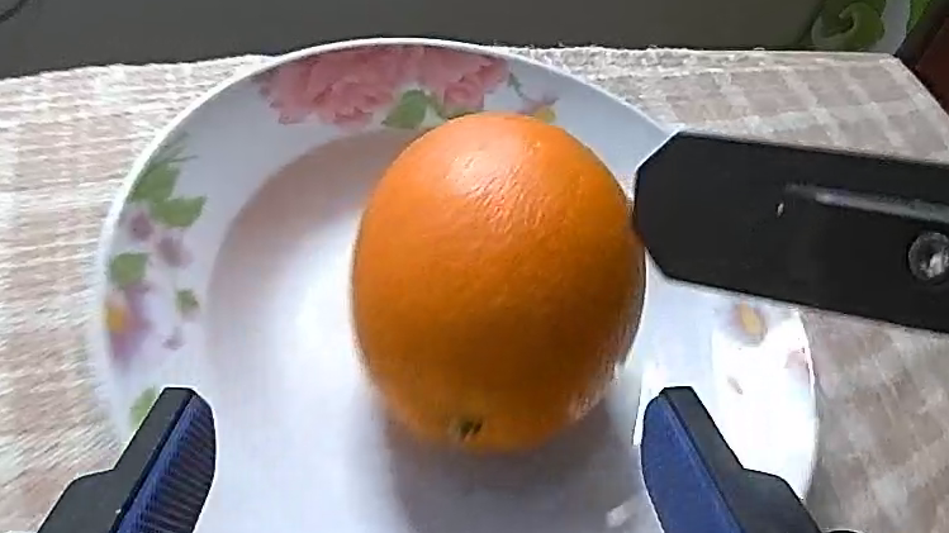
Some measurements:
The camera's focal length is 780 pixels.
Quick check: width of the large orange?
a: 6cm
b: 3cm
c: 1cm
a: 6cm
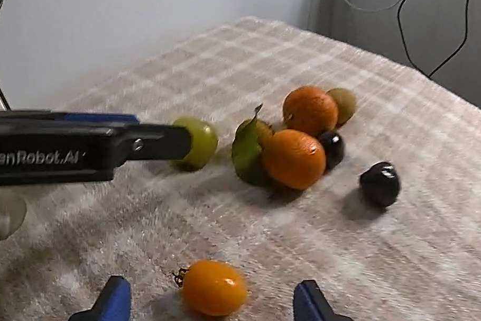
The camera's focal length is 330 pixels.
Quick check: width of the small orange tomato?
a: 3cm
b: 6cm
a: 3cm
